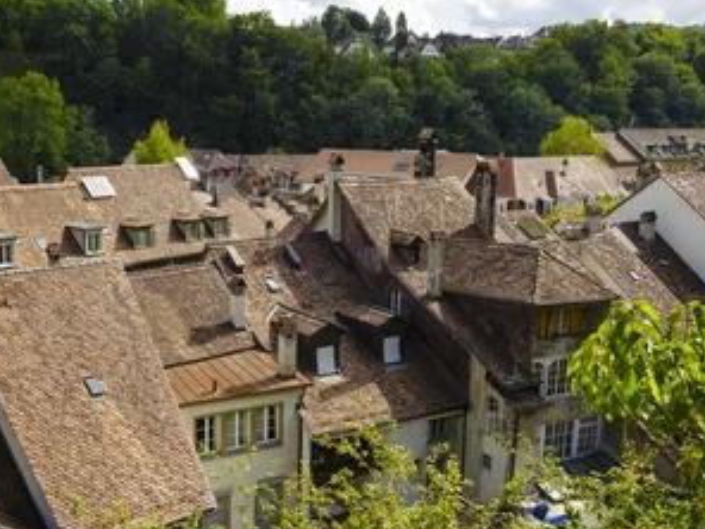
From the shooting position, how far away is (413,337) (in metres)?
32.1

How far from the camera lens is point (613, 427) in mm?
32775

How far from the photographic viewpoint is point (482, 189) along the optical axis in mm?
36240

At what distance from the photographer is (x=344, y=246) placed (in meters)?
35.3

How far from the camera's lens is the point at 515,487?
11.7 m

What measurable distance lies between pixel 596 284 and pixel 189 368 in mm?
14113

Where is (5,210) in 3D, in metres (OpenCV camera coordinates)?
(-18.82, -2.94, 47.49)

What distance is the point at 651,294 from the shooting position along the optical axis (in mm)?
38111

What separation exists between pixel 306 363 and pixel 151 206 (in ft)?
89.9

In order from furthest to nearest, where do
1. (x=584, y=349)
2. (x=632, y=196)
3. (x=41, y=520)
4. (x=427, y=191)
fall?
(x=632, y=196), (x=427, y=191), (x=41, y=520), (x=584, y=349)

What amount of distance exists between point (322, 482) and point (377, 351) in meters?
5.15

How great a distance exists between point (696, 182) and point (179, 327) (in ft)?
88.7

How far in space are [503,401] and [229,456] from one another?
367 inches

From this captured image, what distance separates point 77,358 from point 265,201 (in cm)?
4818

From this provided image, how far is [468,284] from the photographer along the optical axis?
32.2 meters

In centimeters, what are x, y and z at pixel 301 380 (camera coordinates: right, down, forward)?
(-152, 338, 2655)

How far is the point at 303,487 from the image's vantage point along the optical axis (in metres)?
13.9

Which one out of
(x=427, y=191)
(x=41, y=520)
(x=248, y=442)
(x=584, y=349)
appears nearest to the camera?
(x=584, y=349)

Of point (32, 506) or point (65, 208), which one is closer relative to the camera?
point (32, 506)

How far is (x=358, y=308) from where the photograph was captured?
3204 cm

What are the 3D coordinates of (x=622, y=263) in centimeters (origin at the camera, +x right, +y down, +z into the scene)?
(1086, -2, 3897)

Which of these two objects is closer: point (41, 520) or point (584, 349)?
point (584, 349)

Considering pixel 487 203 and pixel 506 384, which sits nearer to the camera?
pixel 506 384
